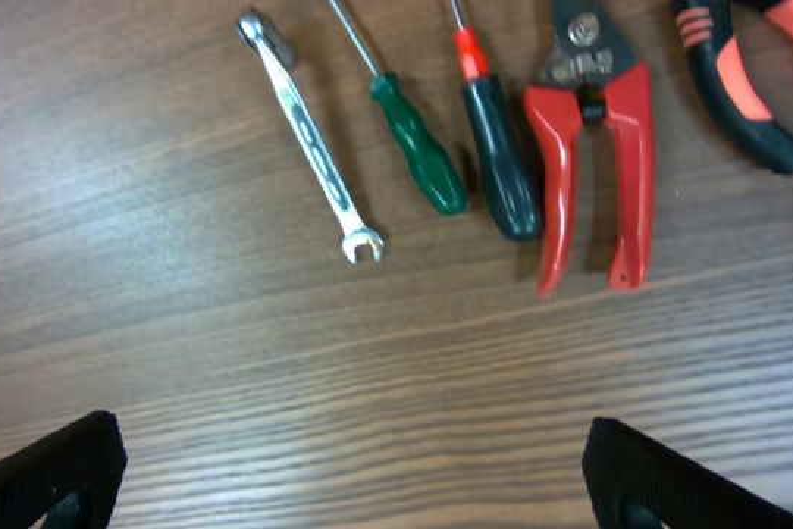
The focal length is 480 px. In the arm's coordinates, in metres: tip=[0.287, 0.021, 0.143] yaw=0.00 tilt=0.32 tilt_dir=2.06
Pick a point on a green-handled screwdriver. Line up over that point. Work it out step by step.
Green-handled screwdriver: at (436, 178)
Spot straight below the gripper: (400, 287)
Error right in the image ≈ 0.017 m
Error up in the image ≈ 0.055 m
Image right, in the arm's axes = (cos(yaw), sin(yaw)) = (cos(0.00), sin(0.00)) = (1.000, 0.000)
Image up, in the arm's axes = (-sin(yaw), cos(yaw)) = (0.000, 1.000)
Move = error right · image right + error up · image up = 0.017 · (1.000, 0.000) + 0.055 · (0.000, 1.000) = (0.017, 0.055) m
Target = tip + move = (0.287, 0.021) + (0.017, 0.055) = (0.304, 0.076) m
Distance to move = √(0.017² + 0.055²) = 0.058 m
Lined up already (within 0.02 m)? 0.058 ≥ 0.02, so no
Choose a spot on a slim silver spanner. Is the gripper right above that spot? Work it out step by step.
Slim silver spanner: at (260, 34)
Spot straight below the gripper: (400, 287)
Error right in the image ≈ -0.062 m
Error up in the image ≈ 0.117 m
Image right, in the arm's axes = (cos(yaw), sin(yaw)) = (cos(0.00), sin(0.00)) = (1.000, 0.000)
Image up, in the arm's axes = (-sin(yaw), cos(yaw)) = (0.000, 1.000)
Move = error right · image right + error up · image up = -0.062 · (1.000, 0.000) + 0.117 · (0.000, 1.000) = (-0.062, 0.117) m
Target = tip + move = (0.287, 0.021) + (-0.062, 0.117) = (0.225, 0.138) m
Distance to move = √((-0.062)² + 0.117²) = 0.132 m
Lined up (within 0.02 m)? 0.132 ≥ 0.02, so no
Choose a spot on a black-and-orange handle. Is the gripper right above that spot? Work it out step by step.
Black-and-orange handle: at (740, 112)
Spot straight below the gripper: (400, 287)
Error right in the image ≈ 0.139 m
Error up in the image ≈ 0.082 m
Image right, in the arm's axes = (cos(yaw), sin(yaw)) = (cos(0.00), sin(0.00)) = (1.000, 0.000)
Image up, in the arm's axes = (-sin(yaw), cos(yaw)) = (0.000, 1.000)
Move = error right · image right + error up · image up = 0.139 · (1.000, 0.000) + 0.082 · (0.000, 1.000) = (0.139, 0.082) m
Target = tip + move = (0.287, 0.021) + (0.139, 0.082) = (0.426, 0.103) m
Distance to move = √(0.139² + 0.082²) = 0.161 m
Lined up (within 0.02 m)? 0.161 ≥ 0.02, so no
